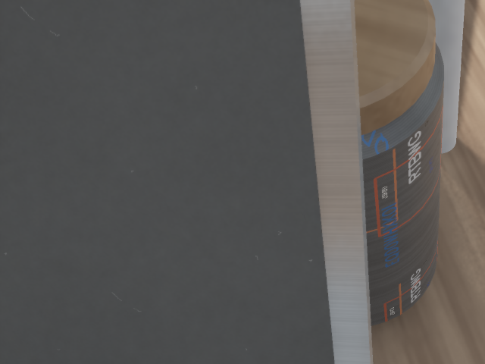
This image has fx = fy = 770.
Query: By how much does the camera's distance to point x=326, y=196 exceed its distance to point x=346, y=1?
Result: 27 millimeters
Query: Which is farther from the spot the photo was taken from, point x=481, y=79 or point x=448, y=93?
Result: point x=481, y=79
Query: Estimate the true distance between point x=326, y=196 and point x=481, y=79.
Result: 224 millimeters
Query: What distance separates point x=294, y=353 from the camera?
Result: 196 millimeters
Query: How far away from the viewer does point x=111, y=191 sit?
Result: 174 millimeters
